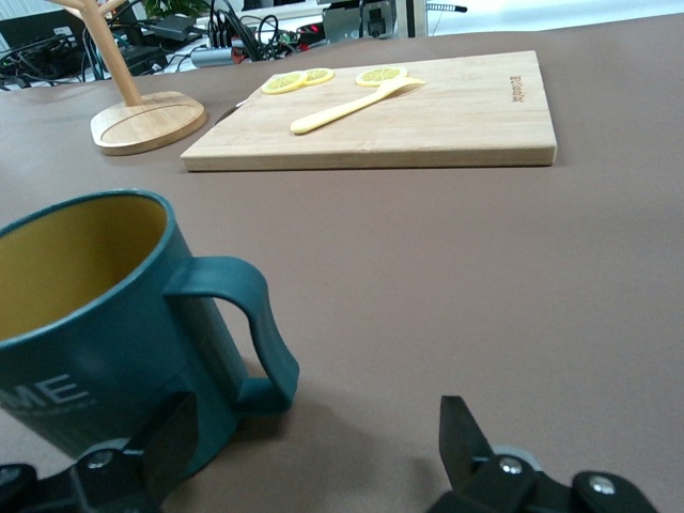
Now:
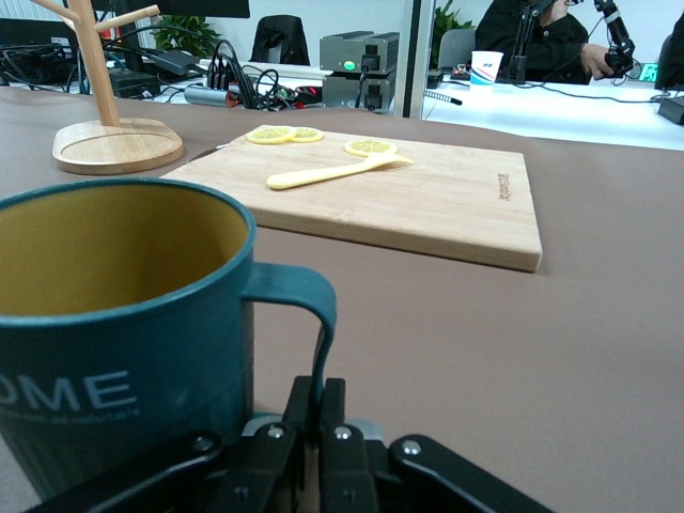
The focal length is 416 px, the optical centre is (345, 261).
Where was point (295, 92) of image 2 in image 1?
[297, 34]
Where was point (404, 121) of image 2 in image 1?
[410, 41]
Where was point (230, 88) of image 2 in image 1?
[233, 43]
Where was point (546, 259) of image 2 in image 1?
[562, 150]
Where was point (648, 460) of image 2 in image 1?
[655, 301]
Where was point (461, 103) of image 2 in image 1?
[466, 9]
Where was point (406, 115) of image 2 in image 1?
[412, 35]
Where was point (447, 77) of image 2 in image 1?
out of view
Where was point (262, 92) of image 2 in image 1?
[265, 41]
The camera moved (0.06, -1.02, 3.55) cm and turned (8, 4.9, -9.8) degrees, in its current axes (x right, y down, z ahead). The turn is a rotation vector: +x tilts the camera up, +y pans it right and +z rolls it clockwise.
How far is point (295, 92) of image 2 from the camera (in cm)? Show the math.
In image 1: (297, 34)
Lens distortion: small
Corrected for the turn = (297, 34) rotated by (-8, -4.9, 9.8) degrees = (298, 95)
Disparity in x = 298 - 295 = 3 px, too small to triangulate
Depth ~ 78.2 cm
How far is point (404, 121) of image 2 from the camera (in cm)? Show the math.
In image 1: (410, 41)
Lens distortion: small
Corrected for the turn = (410, 41) rotated by (-8, -4.9, 9.8) degrees = (400, 123)
Disparity in x = 400 - 404 = -4 px, too small to triangulate
Depth ~ 59.6 cm
